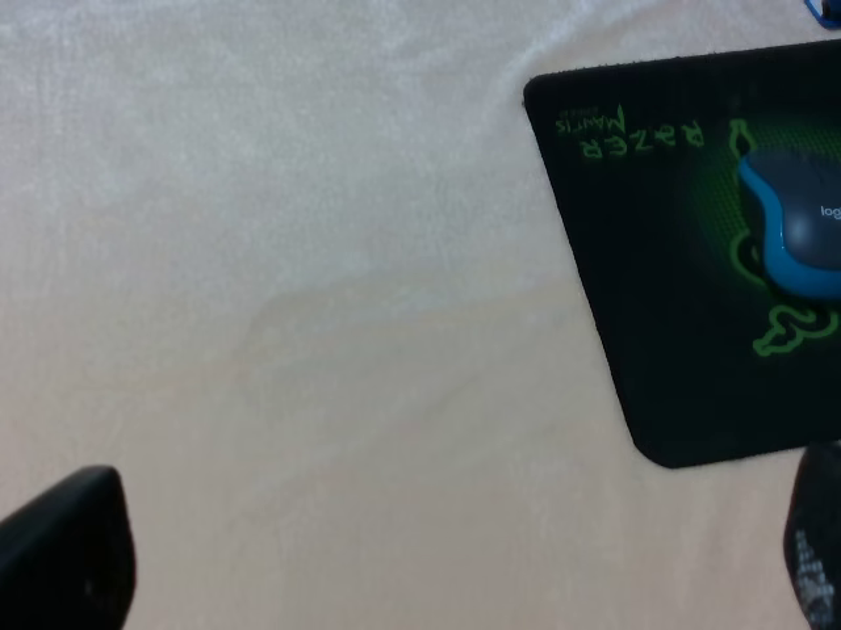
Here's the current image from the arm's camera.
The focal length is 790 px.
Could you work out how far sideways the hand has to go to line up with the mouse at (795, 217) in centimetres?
17.5 cm to the right, roughly.
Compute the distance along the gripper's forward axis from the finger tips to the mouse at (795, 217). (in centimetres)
That'd be 27.2 cm.
